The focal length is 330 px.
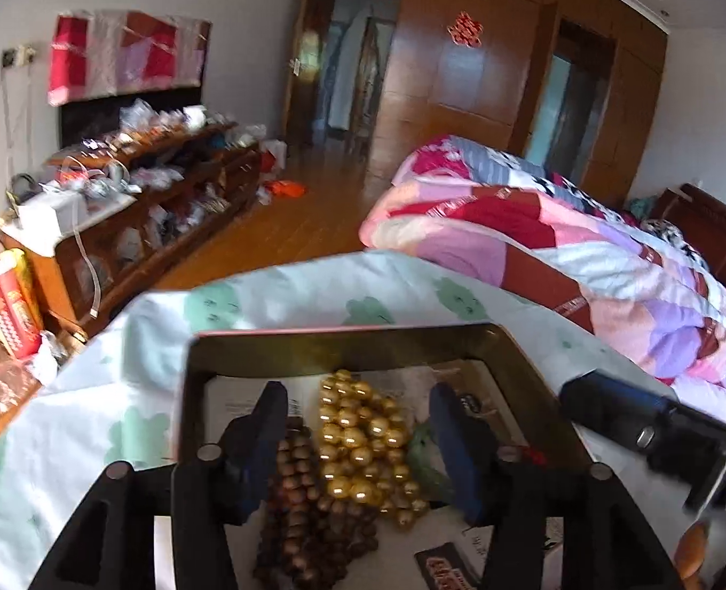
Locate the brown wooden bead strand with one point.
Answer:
[300, 513]

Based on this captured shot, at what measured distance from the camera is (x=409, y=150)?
2.722m

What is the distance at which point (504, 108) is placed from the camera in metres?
2.309

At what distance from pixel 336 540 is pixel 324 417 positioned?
0.065 meters

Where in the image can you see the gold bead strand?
(362,443)

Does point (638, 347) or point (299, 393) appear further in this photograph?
point (638, 347)

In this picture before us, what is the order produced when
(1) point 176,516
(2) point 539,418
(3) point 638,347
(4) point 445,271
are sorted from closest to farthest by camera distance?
1. (1) point 176,516
2. (2) point 539,418
3. (4) point 445,271
4. (3) point 638,347

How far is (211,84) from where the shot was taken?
1.519 metres

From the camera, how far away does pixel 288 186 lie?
2132 millimetres

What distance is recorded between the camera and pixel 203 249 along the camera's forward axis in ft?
4.512

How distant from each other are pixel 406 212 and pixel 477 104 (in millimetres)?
2280

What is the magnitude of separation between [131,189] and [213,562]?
113.9cm

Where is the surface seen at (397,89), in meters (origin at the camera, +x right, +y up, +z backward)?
(0.305, 1.780, -2.444)

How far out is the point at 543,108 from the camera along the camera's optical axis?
2739 mm

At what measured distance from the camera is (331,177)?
8.643 ft

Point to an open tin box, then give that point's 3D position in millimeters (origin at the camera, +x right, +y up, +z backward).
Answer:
(354,339), at (-5, -25, -186)

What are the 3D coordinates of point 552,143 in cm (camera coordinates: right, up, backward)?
(209.7, 168.4, -292.2)

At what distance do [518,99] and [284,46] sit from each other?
203.7 cm

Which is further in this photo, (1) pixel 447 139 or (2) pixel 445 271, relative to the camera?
(1) pixel 447 139

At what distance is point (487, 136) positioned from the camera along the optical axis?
8.172ft
